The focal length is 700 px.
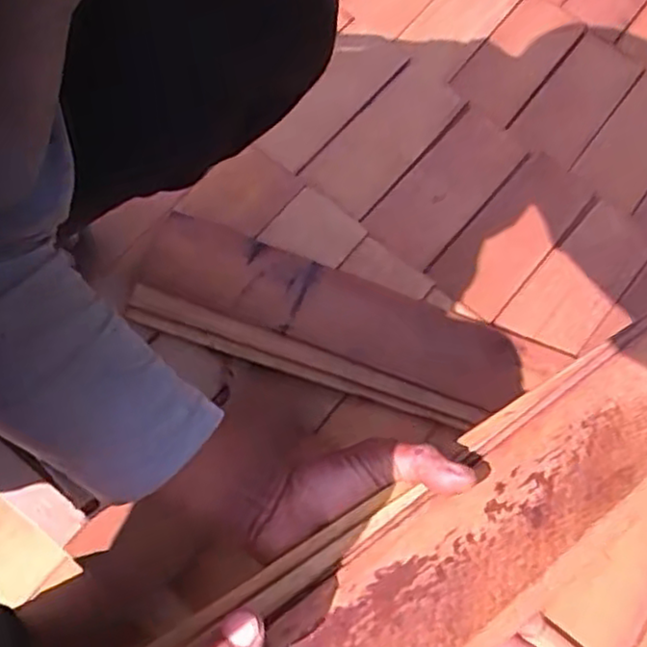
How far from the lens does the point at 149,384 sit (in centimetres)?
39.0

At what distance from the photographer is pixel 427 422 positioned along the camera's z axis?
2.098 feet

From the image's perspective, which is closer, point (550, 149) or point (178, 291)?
point (178, 291)

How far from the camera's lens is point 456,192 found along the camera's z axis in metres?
0.743

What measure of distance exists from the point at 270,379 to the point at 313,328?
0.062m

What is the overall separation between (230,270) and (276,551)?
33.2 centimetres

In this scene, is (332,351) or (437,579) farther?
(332,351)

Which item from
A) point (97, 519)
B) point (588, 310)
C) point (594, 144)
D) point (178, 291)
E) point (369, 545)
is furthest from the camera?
point (594, 144)

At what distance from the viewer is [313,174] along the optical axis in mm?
720

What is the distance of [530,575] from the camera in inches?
14.91

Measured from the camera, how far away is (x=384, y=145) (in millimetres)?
749

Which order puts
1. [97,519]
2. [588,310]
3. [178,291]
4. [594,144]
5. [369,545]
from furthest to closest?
[594,144] > [588,310] > [178,291] > [97,519] > [369,545]

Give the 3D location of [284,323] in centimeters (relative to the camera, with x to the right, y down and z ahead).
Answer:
(-3.6, 0.0, 64.8)

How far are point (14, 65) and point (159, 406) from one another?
0.184m

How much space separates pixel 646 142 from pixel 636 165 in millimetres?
34

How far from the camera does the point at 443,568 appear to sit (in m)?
0.369

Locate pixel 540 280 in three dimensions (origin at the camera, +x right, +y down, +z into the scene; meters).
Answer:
(0.222, -0.044, 0.719)

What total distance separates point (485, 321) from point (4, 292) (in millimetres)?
462

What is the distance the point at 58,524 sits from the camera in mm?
544

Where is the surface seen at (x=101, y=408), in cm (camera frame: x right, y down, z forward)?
(-11.8, 4.5, 37.0)

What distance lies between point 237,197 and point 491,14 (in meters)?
0.395

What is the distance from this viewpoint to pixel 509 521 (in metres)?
0.385
